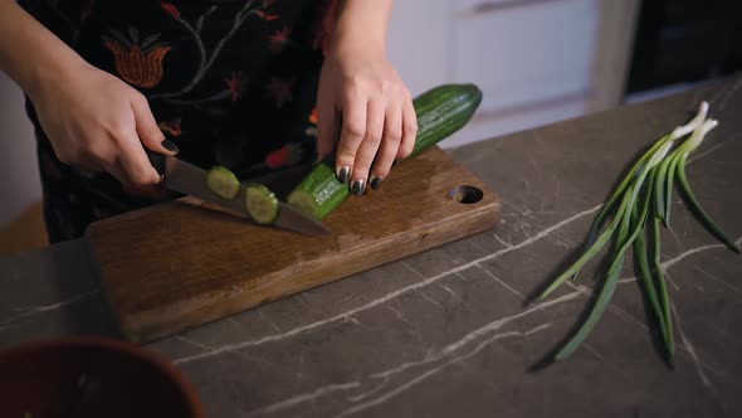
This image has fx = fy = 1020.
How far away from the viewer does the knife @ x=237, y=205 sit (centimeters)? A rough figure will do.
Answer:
I'd estimate 84 centimeters.
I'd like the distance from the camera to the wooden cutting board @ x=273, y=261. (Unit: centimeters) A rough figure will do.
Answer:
The depth is 81 centimeters.
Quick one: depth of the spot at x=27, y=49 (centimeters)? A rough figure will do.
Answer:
Roughly 82 centimeters from the viewpoint.
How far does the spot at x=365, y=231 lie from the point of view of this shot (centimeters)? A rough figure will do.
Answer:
Roughly 84 centimeters.
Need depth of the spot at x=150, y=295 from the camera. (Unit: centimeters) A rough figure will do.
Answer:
About 78 centimeters from the camera.
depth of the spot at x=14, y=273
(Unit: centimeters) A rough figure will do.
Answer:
It's about 82 centimeters away.
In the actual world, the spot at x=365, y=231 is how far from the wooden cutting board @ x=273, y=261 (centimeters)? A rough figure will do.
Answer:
Roughly 8 centimeters in a straight line.
